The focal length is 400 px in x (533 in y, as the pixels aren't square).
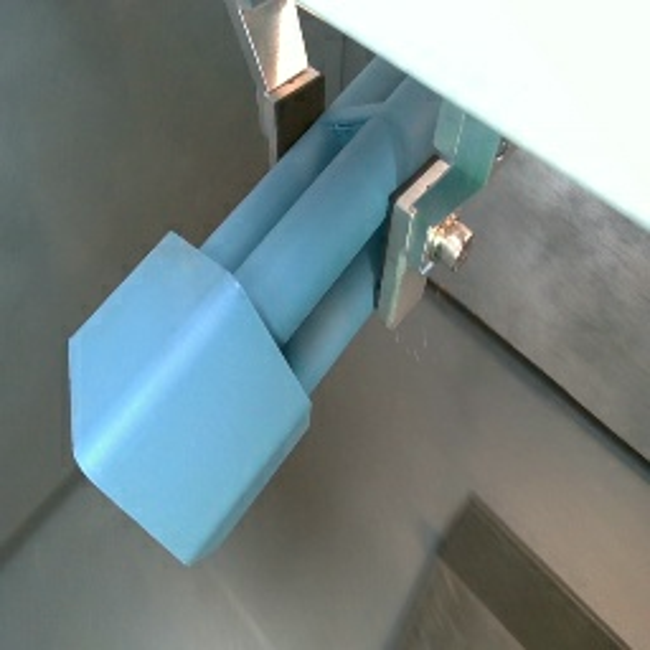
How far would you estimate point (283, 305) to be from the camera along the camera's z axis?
10.8 centimetres

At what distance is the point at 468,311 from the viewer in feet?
1.17

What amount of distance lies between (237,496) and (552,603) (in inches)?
8.72

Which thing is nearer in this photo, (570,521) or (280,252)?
(280,252)

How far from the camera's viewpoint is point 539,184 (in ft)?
1.04

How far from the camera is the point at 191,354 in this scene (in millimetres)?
90

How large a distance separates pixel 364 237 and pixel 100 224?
21.9cm

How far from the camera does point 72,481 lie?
272 mm

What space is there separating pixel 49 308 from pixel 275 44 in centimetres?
20.5

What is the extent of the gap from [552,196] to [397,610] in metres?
0.26

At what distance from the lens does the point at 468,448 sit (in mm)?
302

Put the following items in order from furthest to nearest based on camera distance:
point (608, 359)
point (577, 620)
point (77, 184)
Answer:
1. point (608, 359)
2. point (77, 184)
3. point (577, 620)

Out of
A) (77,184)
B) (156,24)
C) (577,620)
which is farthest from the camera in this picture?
(156,24)

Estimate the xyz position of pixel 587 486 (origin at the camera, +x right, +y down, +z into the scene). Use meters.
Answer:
(0.203, 0.089, 0.295)

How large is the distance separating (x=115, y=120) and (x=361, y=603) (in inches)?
11.38

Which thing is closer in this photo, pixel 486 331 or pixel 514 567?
pixel 514 567

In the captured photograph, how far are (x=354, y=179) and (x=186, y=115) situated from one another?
22.8 centimetres

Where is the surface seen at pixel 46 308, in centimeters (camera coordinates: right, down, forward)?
(-17.2, -0.9, 25.1)

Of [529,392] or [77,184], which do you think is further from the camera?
[529,392]

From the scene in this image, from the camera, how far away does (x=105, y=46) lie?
25.9 cm

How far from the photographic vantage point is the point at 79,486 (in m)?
0.27

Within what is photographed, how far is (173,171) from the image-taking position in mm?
292

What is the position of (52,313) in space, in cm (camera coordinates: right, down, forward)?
(-17.0, -0.7, 25.2)
